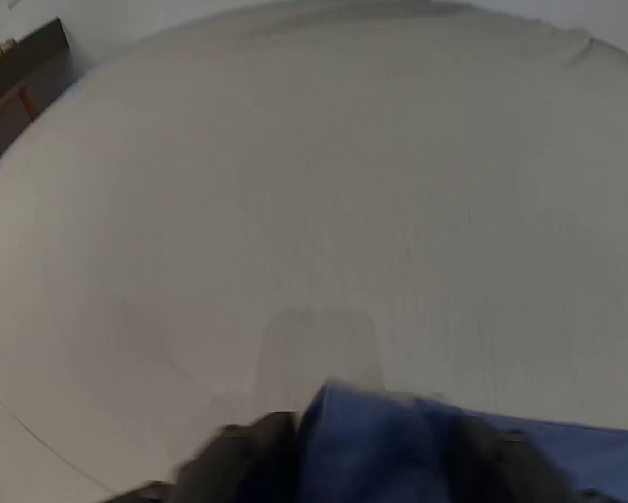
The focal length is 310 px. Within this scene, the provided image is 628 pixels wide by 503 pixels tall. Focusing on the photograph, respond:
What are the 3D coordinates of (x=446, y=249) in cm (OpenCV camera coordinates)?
(6.4, -0.2, 14.4)

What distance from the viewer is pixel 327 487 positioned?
0.301 ft

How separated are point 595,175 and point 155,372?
30.6 cm

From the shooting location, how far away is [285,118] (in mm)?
246

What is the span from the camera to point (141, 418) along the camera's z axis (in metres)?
0.114

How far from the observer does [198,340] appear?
0.438ft

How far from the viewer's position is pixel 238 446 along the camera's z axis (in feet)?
0.253

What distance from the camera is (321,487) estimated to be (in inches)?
3.62

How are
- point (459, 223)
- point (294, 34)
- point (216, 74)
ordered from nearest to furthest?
1. point (459, 223)
2. point (216, 74)
3. point (294, 34)

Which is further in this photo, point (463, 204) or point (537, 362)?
point (463, 204)

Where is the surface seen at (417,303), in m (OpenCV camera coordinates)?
(0.044, 0.022, 0.128)

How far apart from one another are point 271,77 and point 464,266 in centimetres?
29.4

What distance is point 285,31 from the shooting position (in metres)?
0.463

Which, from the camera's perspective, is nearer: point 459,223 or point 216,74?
point 459,223

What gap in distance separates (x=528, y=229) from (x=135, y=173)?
285 millimetres

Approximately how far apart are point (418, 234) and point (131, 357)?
0.509 ft

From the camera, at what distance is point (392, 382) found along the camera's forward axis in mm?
109

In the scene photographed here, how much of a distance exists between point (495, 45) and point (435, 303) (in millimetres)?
477

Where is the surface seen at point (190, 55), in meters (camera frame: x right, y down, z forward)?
(-0.228, -0.336, 0.462)

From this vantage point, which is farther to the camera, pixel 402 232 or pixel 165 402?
pixel 402 232

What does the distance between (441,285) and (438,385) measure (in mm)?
46

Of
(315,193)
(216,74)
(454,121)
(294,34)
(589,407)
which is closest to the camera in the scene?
(589,407)

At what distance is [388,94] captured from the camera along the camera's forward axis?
255 mm
